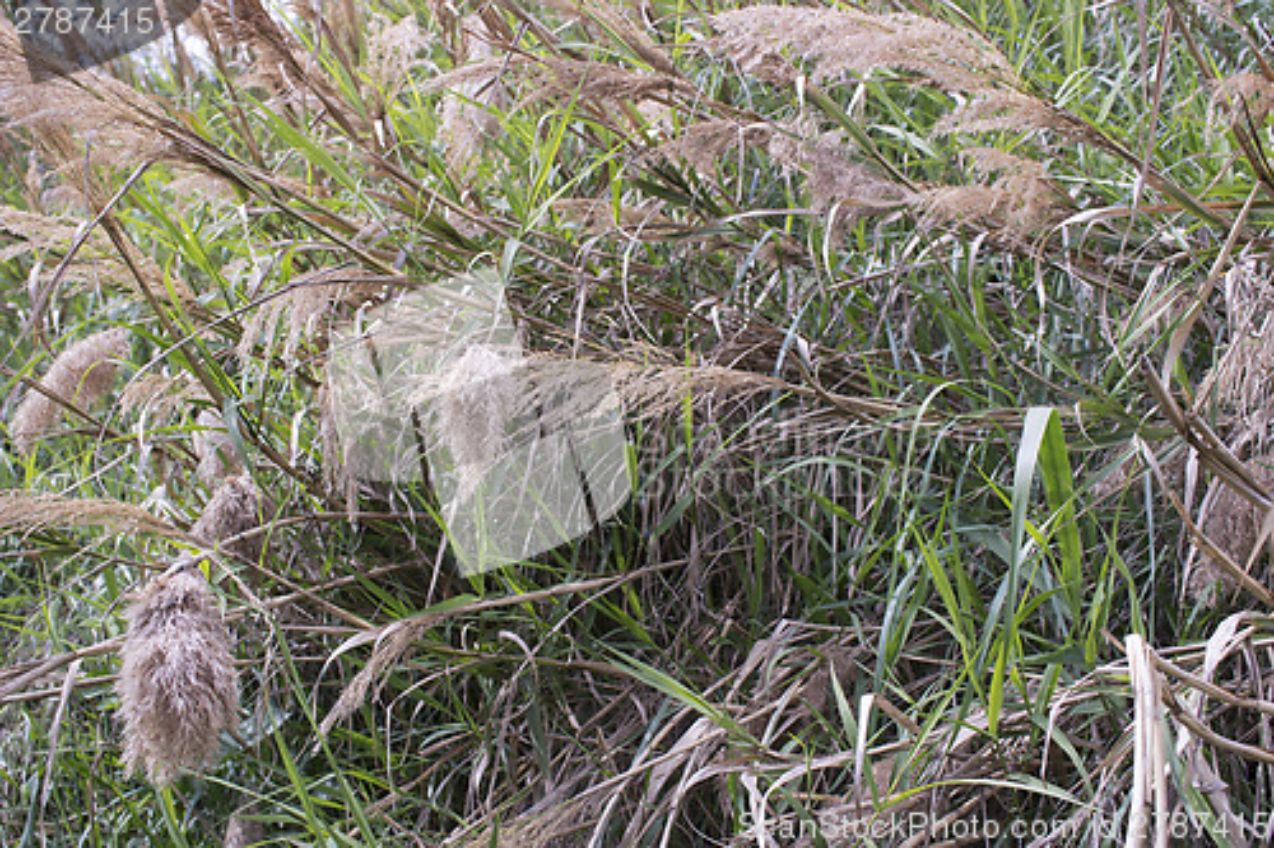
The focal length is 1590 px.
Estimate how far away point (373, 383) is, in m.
2.976
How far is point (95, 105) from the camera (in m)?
2.480
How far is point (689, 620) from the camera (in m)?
3.001
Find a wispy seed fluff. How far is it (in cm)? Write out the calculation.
Position in the image: (174, 676)
Opposite edges: (166, 785), (184, 558)
Apparent span = √((184 − 166)² + (785 − 558)²) = 228 px
Physical span ≈ 30.0 cm
Distance from the camera = focal length × physical span ÷ apparent span = 1590 × 30.0 ÷ 228 = 209.2 cm
